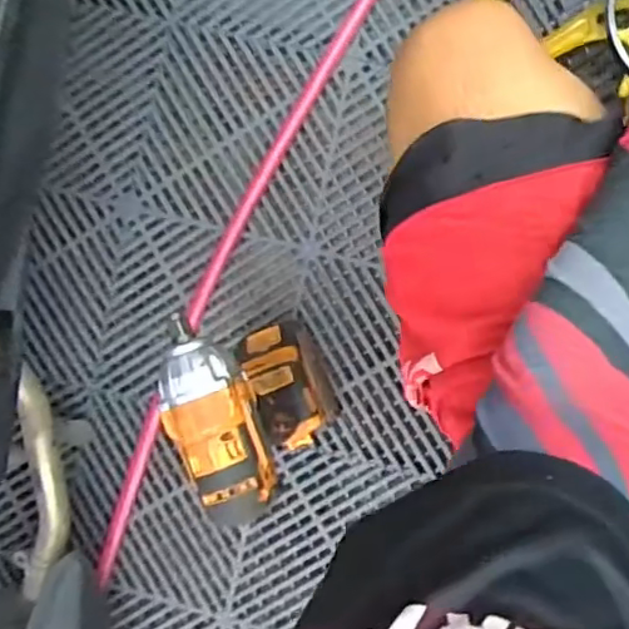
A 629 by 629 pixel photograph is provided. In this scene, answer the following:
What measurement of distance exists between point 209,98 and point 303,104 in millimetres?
97

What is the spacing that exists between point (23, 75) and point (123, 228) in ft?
1.155

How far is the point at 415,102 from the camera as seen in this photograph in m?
0.440

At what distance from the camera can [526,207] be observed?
38.9 centimetres

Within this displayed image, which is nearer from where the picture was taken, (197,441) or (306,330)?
(197,441)

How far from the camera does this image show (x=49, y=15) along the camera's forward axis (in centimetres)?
45.0

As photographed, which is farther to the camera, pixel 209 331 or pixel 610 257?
pixel 209 331

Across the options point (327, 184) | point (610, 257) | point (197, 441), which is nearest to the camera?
point (610, 257)

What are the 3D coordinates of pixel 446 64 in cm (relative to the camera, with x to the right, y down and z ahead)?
(8.5, -16.0, 43.5)

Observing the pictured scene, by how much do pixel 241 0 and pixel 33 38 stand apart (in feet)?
1.135

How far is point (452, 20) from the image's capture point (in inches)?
17.82

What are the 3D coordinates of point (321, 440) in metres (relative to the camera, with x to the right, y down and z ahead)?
(0.011, 0.128, 0.731)

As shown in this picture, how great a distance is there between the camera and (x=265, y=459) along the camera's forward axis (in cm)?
52.7

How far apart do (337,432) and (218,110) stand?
350mm

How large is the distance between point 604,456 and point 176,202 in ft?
1.884

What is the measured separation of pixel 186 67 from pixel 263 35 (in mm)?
85

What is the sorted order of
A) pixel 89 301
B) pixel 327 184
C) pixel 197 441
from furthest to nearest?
pixel 89 301 > pixel 327 184 > pixel 197 441

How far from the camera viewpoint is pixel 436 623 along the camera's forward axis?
205 millimetres

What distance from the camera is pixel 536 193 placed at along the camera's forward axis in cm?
39.0

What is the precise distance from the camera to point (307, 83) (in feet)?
2.318

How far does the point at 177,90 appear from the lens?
73.1 centimetres

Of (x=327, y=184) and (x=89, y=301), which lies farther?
(x=89, y=301)

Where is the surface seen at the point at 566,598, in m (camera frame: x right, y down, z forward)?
(0.080, 0.089, 0.215)
